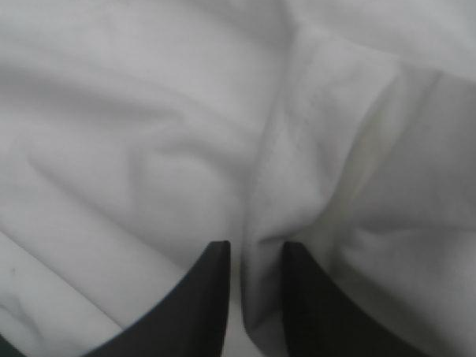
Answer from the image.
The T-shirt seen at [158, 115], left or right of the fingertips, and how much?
It's 1.4 in to the left.
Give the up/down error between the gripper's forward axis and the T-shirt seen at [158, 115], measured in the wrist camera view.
Jog 1.6 in up.
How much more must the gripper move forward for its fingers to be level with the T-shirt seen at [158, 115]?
1.6 in.
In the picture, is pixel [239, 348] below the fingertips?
Yes.
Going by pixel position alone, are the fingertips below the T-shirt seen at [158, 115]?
Yes.
